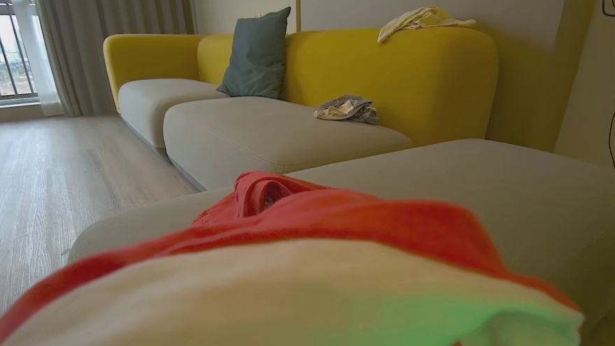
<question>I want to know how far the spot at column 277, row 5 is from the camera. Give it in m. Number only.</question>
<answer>2.22</answer>
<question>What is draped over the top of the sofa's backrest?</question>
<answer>A pale yellowish cloth</answer>
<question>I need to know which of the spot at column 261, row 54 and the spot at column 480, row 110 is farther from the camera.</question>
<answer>spot at column 261, row 54</answer>
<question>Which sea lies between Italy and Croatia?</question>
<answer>The Adriatic Sea</answer>
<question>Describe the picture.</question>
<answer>A living room with a yellow and grey sofa holding a dark cushion and some crumpled cloths, with red and cream fabric close to the camera and a curtained window at the left.</answer>
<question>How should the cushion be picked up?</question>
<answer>Pinch a top corner or edge</answer>
